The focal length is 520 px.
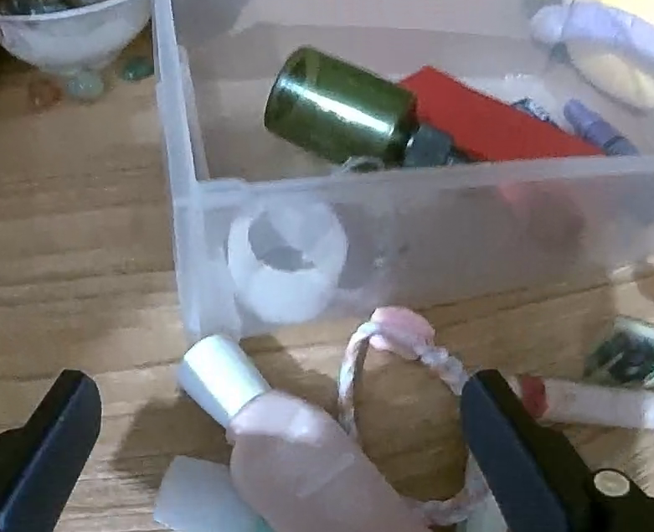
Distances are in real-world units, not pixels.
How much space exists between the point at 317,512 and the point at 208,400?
0.045m

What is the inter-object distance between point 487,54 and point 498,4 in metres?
0.037

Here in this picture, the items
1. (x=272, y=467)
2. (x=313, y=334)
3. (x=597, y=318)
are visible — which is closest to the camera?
(x=272, y=467)

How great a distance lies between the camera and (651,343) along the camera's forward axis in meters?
0.169

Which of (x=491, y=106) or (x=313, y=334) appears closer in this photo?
(x=313, y=334)

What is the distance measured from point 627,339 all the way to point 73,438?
0.182 metres

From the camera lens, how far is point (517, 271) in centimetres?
18.8

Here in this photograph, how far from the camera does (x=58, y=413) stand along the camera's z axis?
8.5 cm

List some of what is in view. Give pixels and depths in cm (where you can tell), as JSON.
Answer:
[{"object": "white cap", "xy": [218, 372], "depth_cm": 14.0}, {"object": "pink bottle", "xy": [349, 502], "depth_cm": 12.3}, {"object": "clear bin", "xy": [449, 234]}]

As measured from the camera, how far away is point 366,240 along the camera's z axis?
135 mm

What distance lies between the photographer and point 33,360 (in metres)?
0.149

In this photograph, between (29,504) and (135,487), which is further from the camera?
(135,487)

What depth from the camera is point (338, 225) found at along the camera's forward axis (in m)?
0.125

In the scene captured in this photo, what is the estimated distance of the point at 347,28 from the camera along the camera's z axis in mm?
250

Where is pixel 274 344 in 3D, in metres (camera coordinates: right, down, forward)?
(-0.017, 0.026, 0.171)

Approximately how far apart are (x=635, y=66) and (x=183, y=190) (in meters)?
0.268

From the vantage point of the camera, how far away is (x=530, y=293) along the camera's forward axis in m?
0.205

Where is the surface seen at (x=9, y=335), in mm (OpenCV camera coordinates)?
(-108, 25, 152)
